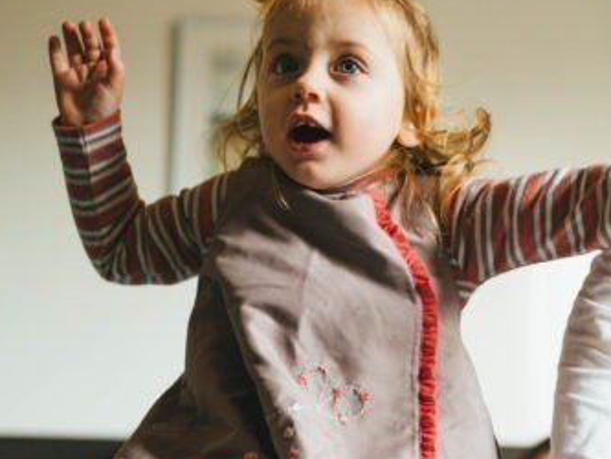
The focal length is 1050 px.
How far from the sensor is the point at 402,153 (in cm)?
85

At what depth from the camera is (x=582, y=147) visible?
7.71 ft

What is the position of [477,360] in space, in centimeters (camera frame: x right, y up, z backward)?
(38, -29, -226)

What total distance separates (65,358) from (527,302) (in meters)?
1.02

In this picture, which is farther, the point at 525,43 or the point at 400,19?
the point at 525,43

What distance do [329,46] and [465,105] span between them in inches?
63.9

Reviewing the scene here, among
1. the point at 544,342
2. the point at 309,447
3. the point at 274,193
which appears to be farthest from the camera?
the point at 544,342

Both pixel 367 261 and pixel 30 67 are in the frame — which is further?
pixel 30 67

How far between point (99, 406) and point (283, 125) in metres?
1.66

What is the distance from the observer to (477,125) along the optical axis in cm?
90

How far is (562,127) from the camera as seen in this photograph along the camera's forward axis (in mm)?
2358

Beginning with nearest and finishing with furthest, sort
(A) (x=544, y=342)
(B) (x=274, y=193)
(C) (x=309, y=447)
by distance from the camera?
(C) (x=309, y=447) → (B) (x=274, y=193) → (A) (x=544, y=342)

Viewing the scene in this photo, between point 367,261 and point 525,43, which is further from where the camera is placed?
point 525,43

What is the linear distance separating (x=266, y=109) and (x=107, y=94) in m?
0.13

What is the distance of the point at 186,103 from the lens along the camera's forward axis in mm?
2442

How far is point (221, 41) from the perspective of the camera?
2471 mm

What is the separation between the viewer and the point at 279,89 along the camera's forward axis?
0.81m

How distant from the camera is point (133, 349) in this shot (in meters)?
2.35

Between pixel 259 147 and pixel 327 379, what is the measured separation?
245 mm

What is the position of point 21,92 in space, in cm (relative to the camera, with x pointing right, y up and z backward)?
(-64, 31, -252)

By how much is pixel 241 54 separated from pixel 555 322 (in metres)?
0.93

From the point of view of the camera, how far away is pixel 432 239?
2.62 ft

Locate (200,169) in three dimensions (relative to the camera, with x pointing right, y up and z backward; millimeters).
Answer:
(-228, 130, -2398)
